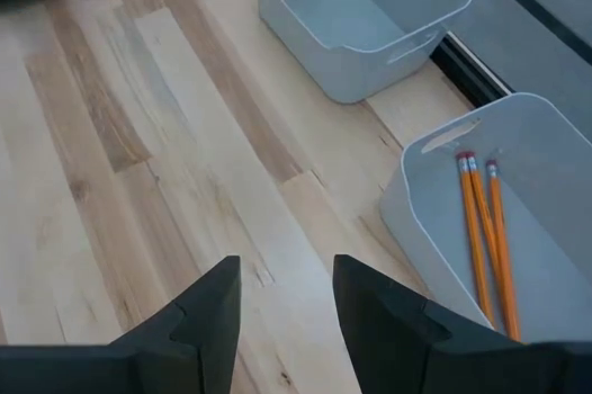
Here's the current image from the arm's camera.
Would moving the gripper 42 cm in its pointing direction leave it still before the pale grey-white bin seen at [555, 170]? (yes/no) no
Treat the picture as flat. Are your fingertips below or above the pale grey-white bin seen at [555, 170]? below
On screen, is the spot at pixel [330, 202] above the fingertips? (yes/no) yes
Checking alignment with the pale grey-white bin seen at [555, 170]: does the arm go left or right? right
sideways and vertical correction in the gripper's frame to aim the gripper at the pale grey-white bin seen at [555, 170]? 23.6 cm to the right and 2.2 cm down
